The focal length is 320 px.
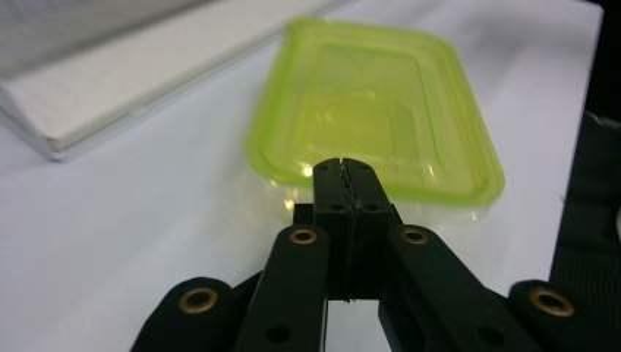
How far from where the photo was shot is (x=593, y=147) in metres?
0.230

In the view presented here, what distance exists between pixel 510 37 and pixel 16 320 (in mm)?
447

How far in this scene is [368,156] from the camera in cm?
19.7

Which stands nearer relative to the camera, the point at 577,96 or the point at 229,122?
the point at 229,122

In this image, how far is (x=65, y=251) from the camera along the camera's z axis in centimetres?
15.1

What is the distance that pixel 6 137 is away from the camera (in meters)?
0.195

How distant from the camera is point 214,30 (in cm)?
27.4

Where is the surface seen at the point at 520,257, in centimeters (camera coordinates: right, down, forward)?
(11.1, 4.3, 16.6)

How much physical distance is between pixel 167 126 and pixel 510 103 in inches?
10.42

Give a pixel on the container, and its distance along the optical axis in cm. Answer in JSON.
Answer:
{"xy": [374, 110], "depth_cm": 22.2}

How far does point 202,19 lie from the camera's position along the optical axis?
0.935 feet

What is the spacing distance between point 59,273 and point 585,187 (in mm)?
301

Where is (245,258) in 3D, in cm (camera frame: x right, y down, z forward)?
(-3.2, 4.0, 15.6)

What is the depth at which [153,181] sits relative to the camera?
0.600 feet

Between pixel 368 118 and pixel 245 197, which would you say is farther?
pixel 368 118

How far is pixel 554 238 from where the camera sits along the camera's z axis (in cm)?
17.5

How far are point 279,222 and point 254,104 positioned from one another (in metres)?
0.104

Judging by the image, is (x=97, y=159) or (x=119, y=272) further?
(x=97, y=159)
